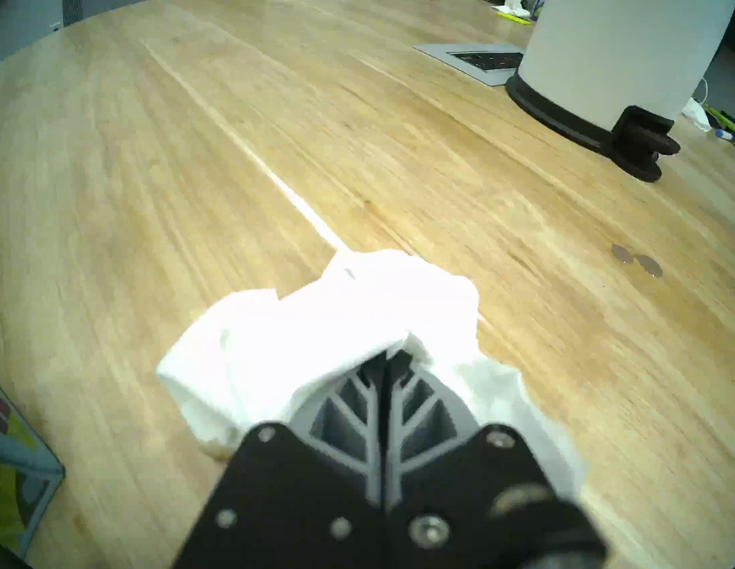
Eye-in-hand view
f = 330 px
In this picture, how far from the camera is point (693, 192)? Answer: 27 centimeters
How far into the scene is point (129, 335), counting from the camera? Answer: 11 centimeters
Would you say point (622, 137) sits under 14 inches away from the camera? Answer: Yes
